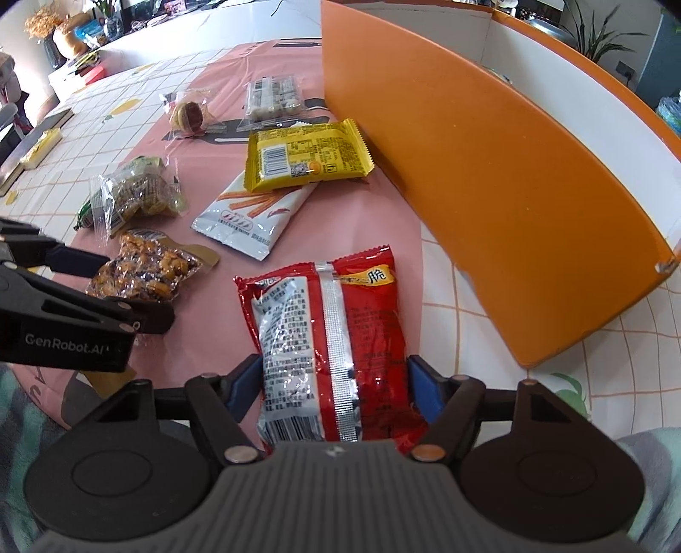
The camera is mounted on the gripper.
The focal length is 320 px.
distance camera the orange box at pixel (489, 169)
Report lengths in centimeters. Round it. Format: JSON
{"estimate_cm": 13}
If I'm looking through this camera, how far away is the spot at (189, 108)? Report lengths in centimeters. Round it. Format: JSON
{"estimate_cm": 25}
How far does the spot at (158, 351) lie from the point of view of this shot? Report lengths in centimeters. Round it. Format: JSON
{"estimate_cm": 17}
